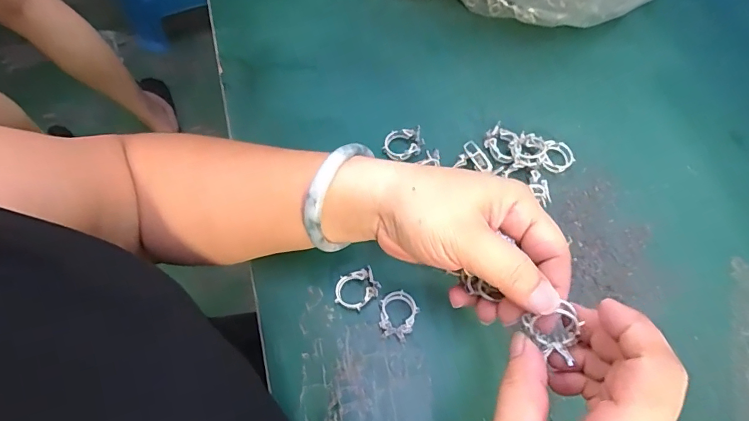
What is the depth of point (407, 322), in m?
0.292
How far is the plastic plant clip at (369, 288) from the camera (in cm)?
30.4
